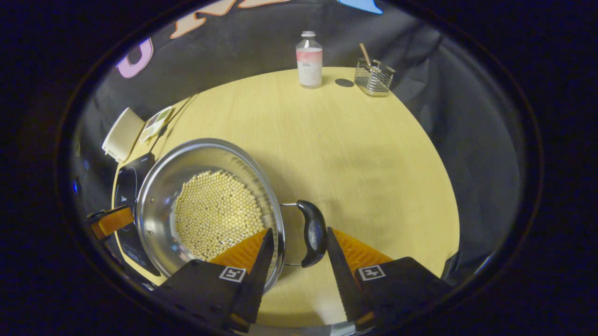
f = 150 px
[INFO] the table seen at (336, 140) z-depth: 262 millimetres.
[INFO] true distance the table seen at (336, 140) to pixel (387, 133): 119 millimetres.
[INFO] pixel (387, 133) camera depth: 265 millimetres.
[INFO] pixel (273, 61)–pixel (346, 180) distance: 482 millimetres.
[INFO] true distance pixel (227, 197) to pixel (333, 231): 170 millimetres.
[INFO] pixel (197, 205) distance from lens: 213 millimetres.
